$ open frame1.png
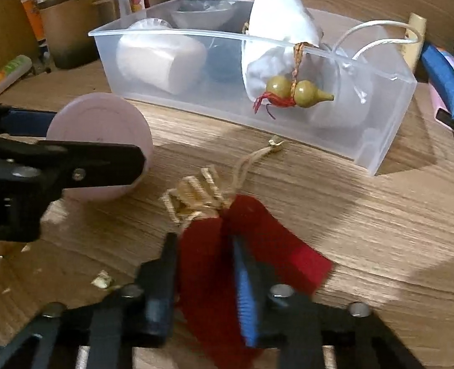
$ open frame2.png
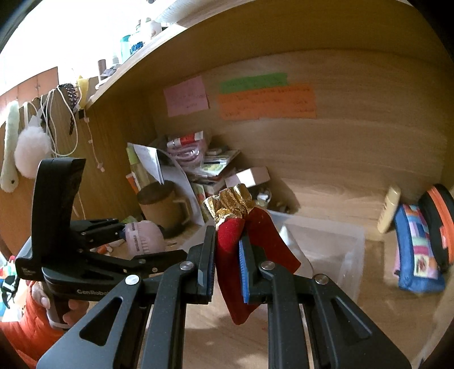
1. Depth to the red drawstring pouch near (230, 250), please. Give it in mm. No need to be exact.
Roughly 98 millimetres.
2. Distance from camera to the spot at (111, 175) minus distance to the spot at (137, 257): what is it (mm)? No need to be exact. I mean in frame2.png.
Estimated 266 millimetres.
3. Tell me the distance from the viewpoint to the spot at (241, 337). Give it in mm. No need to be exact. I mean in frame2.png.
The depth is 168 millimetres.
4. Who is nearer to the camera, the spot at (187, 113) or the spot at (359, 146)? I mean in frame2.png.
The spot at (359, 146).
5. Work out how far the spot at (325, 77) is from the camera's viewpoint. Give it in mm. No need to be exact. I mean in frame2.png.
About 214 millimetres from the camera.
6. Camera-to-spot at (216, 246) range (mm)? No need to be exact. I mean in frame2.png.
It's roughly 102 millimetres from the lens.
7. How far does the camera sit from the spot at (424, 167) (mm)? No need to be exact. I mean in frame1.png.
That's 172 millimetres.
